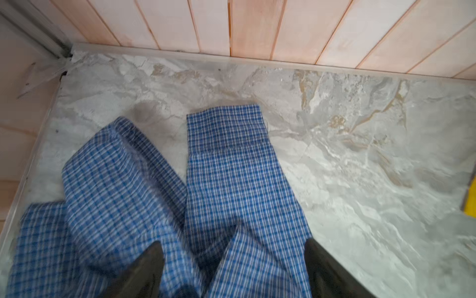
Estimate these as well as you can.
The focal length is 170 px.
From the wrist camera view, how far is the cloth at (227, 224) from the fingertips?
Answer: Close to 0.11 m.
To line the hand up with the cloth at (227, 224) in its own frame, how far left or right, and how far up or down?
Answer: It's 0.01 m left and 0.07 m down in the gripper's frame.
